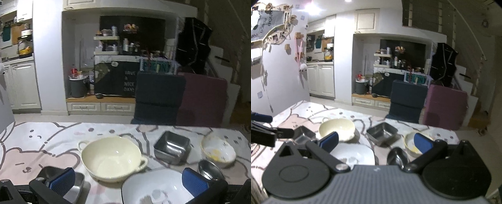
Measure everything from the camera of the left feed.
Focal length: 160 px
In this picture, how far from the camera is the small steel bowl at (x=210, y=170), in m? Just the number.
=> 0.431
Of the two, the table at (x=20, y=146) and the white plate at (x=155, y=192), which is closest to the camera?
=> white plate
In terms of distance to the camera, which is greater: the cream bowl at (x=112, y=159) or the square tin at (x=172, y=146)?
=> square tin
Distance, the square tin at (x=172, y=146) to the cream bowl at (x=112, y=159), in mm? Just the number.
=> 238
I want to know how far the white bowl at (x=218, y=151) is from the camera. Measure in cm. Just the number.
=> 55.1
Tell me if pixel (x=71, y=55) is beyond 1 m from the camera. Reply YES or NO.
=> YES
